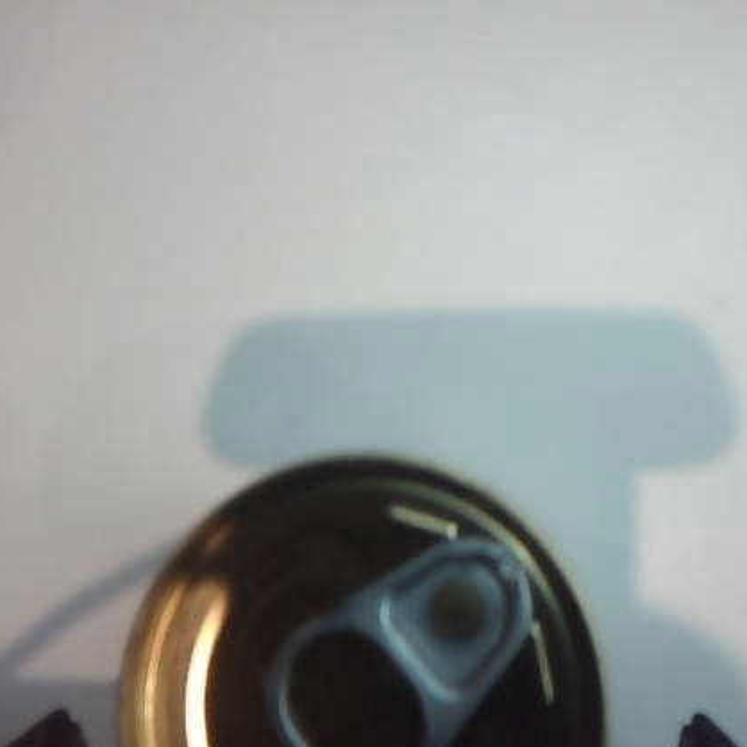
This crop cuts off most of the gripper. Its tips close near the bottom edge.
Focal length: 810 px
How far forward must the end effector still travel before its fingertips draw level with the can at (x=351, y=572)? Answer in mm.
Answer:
10 mm
